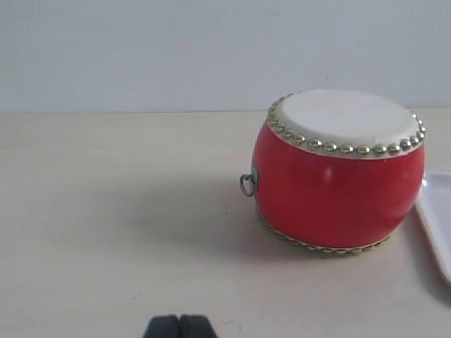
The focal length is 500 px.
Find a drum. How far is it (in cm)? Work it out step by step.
Location: (333, 182)
Edge pixels: (257, 136), (414, 201)
Span in pixels = √((414 − 257)² + (201 − 136)²) = 170 px
Real span ≈ 13.5 cm
Distance = focal length × real span / span in pixels = 500 × 13.5 / 170 = 39.7 cm
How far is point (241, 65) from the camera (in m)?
0.626
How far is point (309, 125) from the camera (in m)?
0.382
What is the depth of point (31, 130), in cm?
60.6
